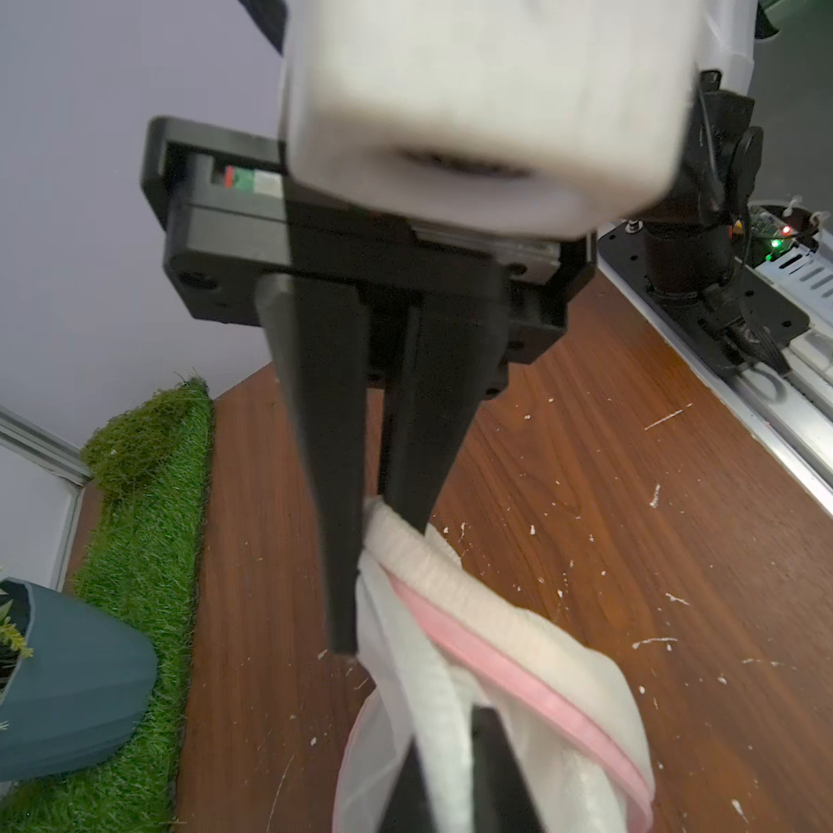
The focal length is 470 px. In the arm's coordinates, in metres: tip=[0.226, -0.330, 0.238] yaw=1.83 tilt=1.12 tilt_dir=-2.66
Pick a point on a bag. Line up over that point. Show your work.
Bag: pixel (507, 650)
Spot straight below the gripper: (453, 719)
Offset right in the picture ≈ 0.012 m
Offset up in the picture ≈ 0.011 m
Picture right, in the arm's axes = (cos(yaw), sin(yaw)) = (cos(1.83), sin(1.83)) = (-0.256, 0.967)
Picture up, in the arm's axes = (-sin(yaw), cos(yaw)) = (-0.967, -0.256)
Move = offset right * picture right + offset up * picture up = 0.012 * (-0.256, 0.967) + 0.011 * (-0.967, -0.256) = (-0.014, 0.009) m
Target = tip + move = (0.226, -0.330) + (-0.014, 0.009) = (0.212, -0.321) m
Distance to move = sqrt((-0.014)^2 + 0.009^2) = 0.017 m
Already lined up (within 0.02 m)? 0.017 < 0.02, so yes
